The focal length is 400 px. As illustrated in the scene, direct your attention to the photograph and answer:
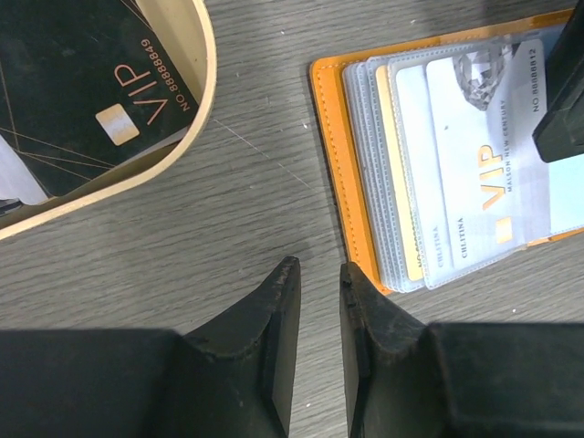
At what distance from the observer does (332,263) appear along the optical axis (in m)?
0.174

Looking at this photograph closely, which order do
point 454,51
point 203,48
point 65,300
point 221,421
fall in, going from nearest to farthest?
point 221,421 → point 203,48 → point 454,51 → point 65,300

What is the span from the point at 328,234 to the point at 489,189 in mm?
70

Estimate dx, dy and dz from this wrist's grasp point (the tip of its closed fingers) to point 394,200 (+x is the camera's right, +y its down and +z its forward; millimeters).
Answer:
(30, -26, 2)

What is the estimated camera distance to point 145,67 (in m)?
0.130

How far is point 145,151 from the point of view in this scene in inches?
5.22

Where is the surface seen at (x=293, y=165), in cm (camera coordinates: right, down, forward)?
(0.1, -2.2, 16.3)

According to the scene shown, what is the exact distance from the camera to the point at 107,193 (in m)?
0.113

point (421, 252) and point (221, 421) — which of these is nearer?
point (221, 421)

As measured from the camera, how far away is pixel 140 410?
1.22 inches

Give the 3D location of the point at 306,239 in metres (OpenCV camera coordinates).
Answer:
(0.006, 0.009, 0.170)

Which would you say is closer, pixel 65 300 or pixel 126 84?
pixel 126 84

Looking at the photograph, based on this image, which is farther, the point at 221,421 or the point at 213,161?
the point at 213,161

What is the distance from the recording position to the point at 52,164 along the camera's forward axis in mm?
121

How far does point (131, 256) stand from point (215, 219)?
0.118 feet

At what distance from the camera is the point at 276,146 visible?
0.160 meters

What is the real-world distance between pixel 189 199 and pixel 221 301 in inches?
1.80

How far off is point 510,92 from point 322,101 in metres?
0.076

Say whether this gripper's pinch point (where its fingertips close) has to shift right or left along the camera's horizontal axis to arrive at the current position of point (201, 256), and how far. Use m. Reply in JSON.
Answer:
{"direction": "left", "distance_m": 0.047}

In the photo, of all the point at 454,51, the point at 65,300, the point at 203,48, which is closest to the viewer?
the point at 203,48

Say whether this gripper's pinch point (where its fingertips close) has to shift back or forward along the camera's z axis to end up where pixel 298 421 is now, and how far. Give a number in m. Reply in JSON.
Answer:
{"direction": "forward", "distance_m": 0.041}

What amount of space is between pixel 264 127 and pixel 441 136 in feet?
0.226

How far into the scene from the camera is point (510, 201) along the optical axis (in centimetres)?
16.2

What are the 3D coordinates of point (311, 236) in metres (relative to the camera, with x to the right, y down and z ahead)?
(0.009, 0.008, 0.170)

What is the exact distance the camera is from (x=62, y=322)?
164 millimetres

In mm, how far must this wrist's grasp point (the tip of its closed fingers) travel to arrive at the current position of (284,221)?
29
